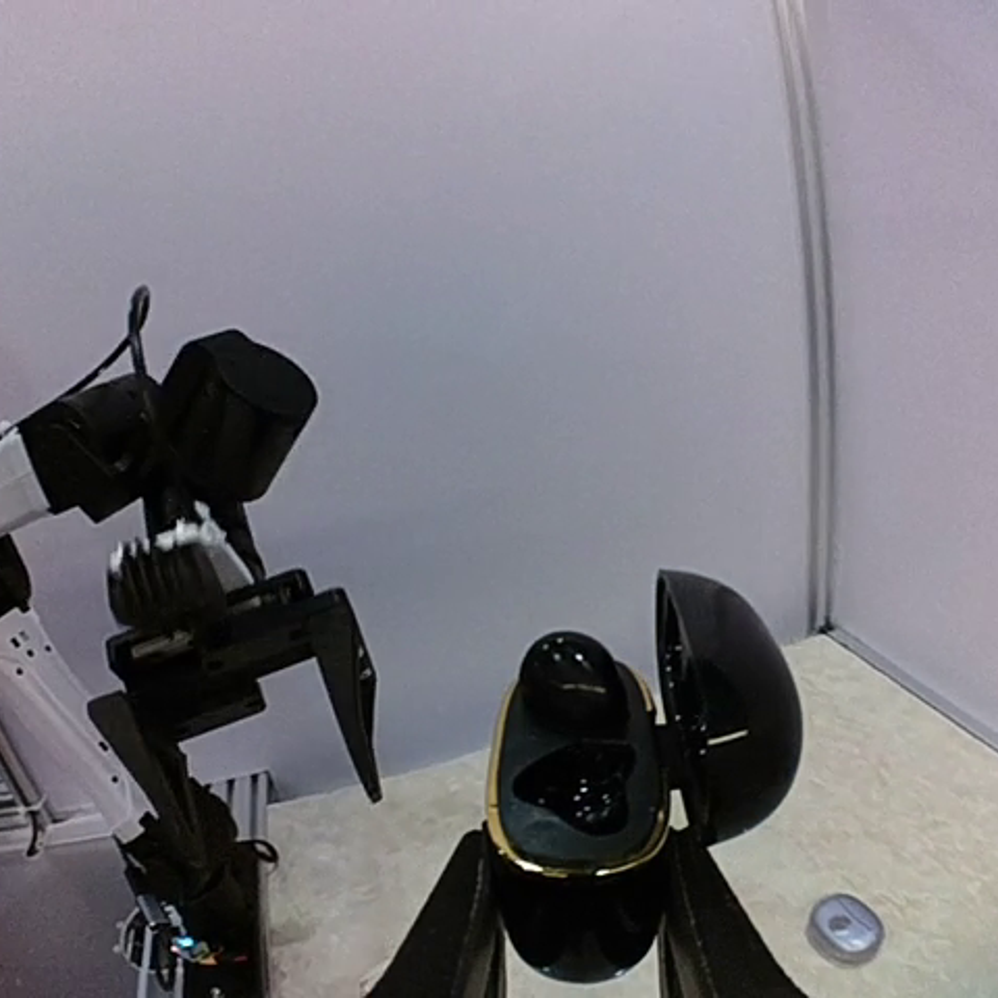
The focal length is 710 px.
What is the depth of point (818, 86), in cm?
68.7
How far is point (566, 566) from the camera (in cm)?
77.7
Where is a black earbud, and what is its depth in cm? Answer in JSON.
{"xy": [574, 691], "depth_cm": 9.6}
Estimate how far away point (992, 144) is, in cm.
50.5
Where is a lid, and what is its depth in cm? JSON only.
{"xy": [726, 685], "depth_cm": 8.8}
